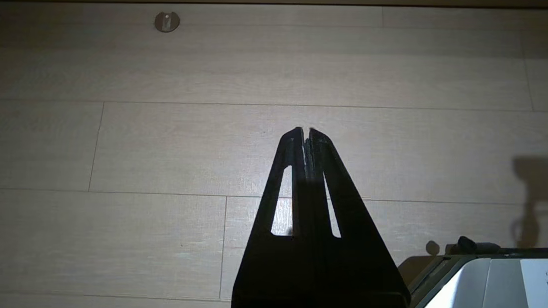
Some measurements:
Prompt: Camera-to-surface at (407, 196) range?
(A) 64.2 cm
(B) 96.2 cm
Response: A

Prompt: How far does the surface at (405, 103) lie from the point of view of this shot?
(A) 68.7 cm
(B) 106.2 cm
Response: A

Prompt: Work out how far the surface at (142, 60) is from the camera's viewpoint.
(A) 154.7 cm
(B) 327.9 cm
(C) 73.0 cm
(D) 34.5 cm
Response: C

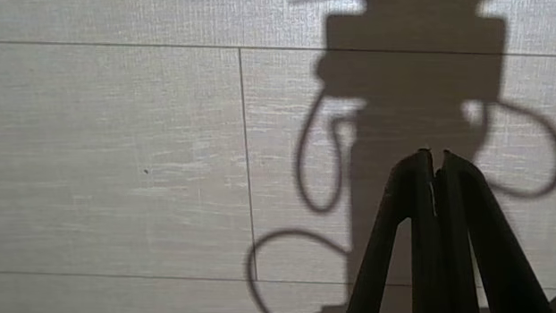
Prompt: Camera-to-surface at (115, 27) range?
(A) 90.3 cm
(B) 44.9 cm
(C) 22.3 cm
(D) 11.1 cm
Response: B

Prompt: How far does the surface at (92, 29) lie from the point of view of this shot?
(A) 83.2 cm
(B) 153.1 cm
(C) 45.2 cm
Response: C

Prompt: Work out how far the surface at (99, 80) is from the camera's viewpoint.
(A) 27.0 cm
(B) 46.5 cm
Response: B

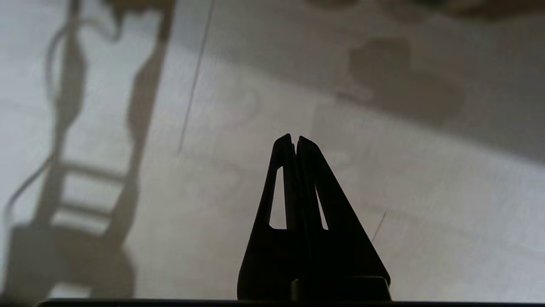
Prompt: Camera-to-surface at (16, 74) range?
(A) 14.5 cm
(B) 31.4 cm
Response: B

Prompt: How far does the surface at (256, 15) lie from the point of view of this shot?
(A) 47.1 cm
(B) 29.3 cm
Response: B

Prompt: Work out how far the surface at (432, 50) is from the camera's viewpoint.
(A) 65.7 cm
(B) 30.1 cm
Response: B

